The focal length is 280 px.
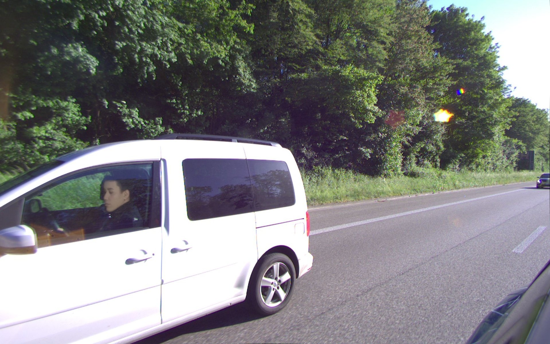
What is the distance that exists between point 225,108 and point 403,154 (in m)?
19.0

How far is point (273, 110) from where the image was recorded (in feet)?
53.3

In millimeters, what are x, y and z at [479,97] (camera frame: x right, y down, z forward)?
(24162, -7950, 33048)

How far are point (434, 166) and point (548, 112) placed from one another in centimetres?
6474

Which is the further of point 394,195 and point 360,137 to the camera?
point 360,137

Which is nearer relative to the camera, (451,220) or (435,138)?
(451,220)

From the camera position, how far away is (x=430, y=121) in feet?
94.3

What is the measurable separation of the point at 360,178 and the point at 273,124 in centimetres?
684

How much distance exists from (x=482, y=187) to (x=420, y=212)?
18513mm

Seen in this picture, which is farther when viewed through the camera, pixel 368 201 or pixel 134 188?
pixel 368 201

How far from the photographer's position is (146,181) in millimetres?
2307

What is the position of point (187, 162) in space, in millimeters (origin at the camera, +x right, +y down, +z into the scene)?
(-738, -54, 2491)

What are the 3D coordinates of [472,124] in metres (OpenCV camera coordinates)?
(22.95, -4.84, 32.51)

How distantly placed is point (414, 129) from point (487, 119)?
592 inches

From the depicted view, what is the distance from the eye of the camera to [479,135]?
33.2m

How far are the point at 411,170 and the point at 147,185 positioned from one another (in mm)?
26433

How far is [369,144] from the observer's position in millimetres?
19978

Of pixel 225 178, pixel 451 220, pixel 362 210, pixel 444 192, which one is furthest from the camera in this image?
pixel 444 192

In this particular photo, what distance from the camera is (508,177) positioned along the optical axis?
3577 centimetres

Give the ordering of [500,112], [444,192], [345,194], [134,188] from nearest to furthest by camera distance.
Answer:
[134,188] → [345,194] → [444,192] → [500,112]

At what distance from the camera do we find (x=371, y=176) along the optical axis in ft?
69.9

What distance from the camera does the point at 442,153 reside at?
30.6 metres

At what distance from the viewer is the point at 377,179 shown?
18495 mm
